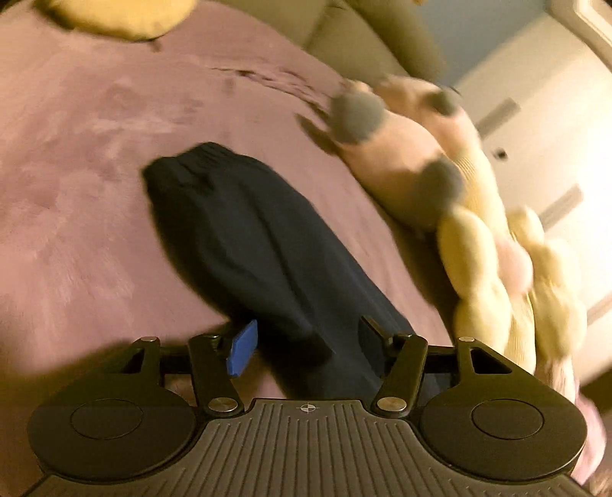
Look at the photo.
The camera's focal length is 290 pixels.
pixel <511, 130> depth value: 154.0 cm
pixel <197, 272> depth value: 15.9 cm
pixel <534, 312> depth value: 46.3 cm
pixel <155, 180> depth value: 16.0 cm
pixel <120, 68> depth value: 20.1 cm
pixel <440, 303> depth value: 43.3 cm
